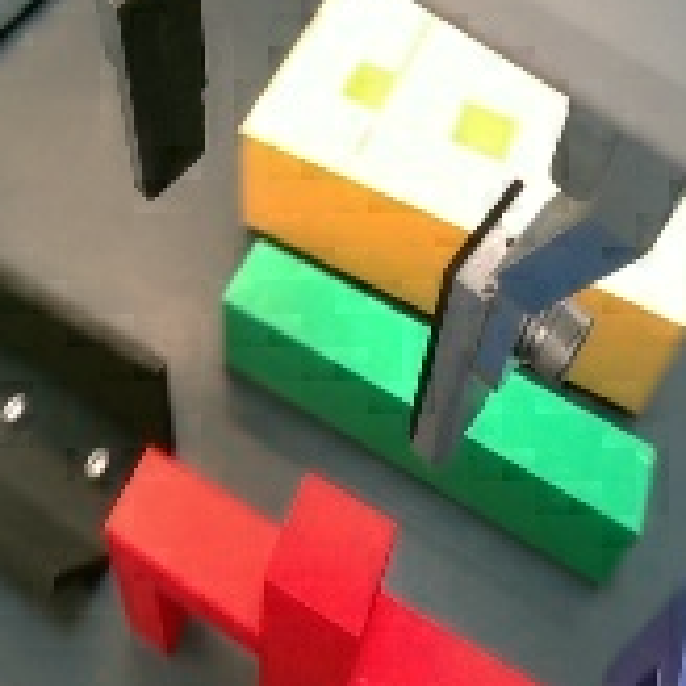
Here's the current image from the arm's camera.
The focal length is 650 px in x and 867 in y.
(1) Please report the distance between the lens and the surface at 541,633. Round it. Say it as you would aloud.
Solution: Twenty-nine centimetres.
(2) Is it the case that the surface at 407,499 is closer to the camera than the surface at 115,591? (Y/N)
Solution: N.
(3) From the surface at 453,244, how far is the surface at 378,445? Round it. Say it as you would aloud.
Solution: Nine centimetres.
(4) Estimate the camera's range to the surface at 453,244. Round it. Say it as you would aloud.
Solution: Thirty-four centimetres.
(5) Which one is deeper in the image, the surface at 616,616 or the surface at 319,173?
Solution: The surface at 319,173.
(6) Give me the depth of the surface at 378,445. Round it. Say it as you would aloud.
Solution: Thirty-two centimetres.
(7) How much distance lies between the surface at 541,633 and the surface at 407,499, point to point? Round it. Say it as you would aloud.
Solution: Seven centimetres.
